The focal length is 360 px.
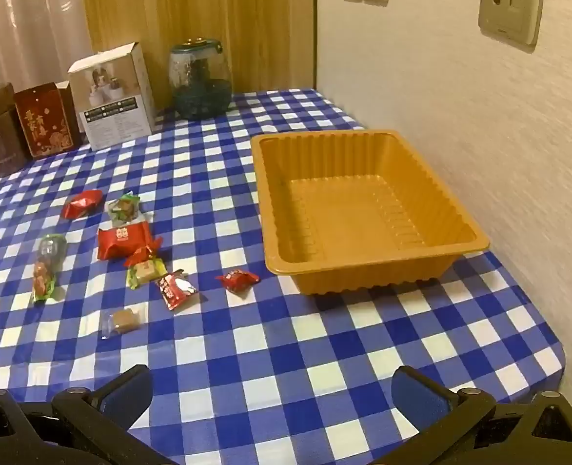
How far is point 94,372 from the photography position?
286mm

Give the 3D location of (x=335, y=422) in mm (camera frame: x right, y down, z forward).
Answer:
(40, 144, 251)

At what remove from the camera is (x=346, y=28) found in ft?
2.121

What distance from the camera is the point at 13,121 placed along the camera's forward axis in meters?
0.595

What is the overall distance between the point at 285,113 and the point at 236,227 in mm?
381

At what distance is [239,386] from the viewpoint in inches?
10.96

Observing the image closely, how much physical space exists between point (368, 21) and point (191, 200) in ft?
1.440

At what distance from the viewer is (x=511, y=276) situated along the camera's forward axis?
363 mm

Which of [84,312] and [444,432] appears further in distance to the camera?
[84,312]

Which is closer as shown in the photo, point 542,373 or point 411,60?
point 542,373

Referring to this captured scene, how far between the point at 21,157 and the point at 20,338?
52.0 centimetres

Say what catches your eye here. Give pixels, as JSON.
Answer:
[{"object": "empty ribbed orange plastic tray", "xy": [274, 197]}]

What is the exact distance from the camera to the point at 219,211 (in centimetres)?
47.3

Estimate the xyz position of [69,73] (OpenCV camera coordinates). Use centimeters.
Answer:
(-40.1, -31.6, 55.9)

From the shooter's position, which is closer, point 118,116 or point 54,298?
point 54,298

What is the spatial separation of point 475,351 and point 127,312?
338 mm

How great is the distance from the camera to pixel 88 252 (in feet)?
1.394

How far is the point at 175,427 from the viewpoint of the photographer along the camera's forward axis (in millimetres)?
248
